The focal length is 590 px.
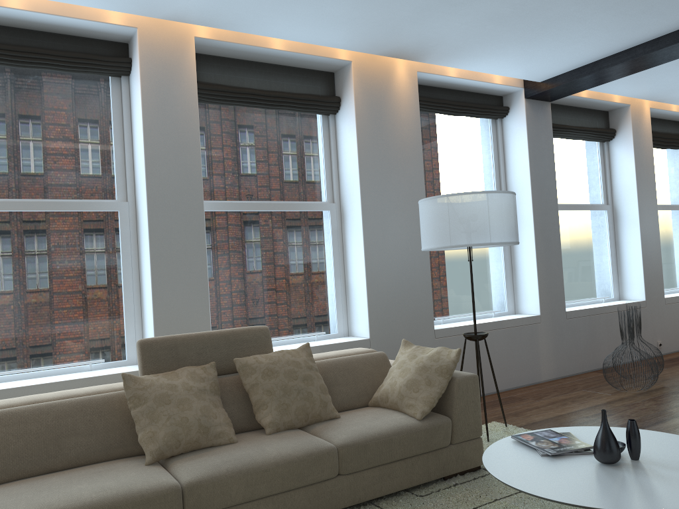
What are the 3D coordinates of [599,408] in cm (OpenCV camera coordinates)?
(211, 125, 478)

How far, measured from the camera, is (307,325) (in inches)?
195

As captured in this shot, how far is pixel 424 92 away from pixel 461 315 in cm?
221

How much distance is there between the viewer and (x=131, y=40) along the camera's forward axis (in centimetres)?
418

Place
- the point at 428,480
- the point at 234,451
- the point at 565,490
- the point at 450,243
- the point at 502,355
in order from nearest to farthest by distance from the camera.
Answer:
the point at 565,490, the point at 234,451, the point at 428,480, the point at 450,243, the point at 502,355

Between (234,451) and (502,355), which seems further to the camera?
(502,355)

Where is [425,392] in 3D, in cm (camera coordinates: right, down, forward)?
(50, 80, 339)

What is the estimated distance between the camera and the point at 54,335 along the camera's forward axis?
156 inches

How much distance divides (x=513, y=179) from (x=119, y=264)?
4.04 m

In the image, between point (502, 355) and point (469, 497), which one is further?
point (502, 355)

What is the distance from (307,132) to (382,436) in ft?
9.44

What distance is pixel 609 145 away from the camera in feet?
23.7

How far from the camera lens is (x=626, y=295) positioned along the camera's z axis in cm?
711

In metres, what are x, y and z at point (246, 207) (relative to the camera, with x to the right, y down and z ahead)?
(-0.74, -0.38, 4.72)

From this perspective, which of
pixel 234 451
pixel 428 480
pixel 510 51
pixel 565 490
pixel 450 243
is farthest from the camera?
pixel 510 51

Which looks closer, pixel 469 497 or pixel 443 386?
pixel 469 497

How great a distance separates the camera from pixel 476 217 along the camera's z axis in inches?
156

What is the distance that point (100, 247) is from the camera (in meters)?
4.14

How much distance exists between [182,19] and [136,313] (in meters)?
2.06

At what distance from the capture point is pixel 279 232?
4.87 meters

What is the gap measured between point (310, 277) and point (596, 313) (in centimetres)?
340

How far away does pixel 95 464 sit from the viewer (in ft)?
9.31

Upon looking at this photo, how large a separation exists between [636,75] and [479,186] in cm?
185
